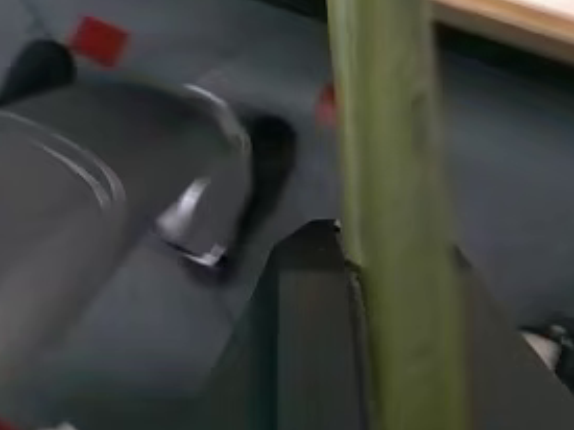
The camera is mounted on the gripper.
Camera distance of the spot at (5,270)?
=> about 29.3 cm
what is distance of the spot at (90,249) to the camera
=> about 33.4 cm
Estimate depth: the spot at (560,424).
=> about 6.7 cm
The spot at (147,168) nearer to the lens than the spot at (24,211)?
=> no
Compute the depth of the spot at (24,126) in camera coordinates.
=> about 34.6 cm
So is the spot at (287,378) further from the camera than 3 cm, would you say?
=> yes
